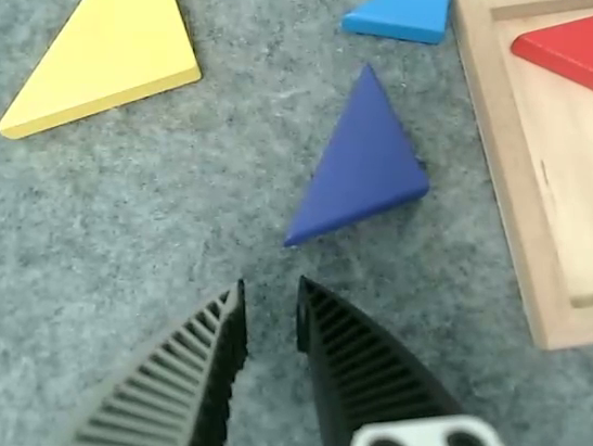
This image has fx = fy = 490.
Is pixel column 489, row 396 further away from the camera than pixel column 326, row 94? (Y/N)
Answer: N
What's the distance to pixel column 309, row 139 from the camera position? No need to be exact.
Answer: Approx. 6 inches
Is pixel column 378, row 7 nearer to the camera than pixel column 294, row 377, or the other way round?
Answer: Pixel column 294, row 377
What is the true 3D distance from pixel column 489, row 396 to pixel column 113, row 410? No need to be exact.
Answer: Approx. 4 inches
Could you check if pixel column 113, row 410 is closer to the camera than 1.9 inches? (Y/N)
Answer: N
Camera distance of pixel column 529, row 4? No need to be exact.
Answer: Approx. 6 inches
